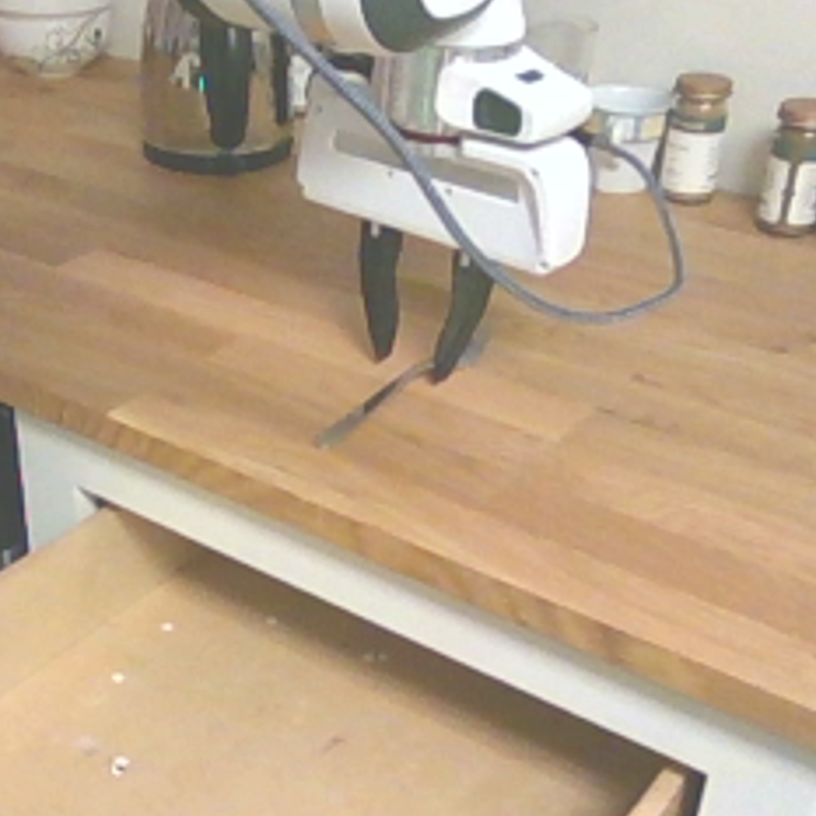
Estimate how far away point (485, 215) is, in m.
0.813
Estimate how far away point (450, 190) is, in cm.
82.5
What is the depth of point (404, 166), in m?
0.845
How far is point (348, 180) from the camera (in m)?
0.878
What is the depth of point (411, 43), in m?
0.708
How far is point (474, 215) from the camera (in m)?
0.818
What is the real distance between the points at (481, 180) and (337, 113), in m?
0.111
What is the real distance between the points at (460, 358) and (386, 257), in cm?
8.2
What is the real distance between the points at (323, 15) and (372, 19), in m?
0.029
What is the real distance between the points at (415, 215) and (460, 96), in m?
0.093
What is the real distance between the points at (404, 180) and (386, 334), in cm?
11.6
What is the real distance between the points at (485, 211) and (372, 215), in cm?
8.7
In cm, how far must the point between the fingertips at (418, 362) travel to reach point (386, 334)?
2.9
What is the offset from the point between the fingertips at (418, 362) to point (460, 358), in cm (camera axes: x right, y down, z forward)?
2.2, 0.0, -3.2
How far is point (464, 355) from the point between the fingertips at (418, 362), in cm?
3.9
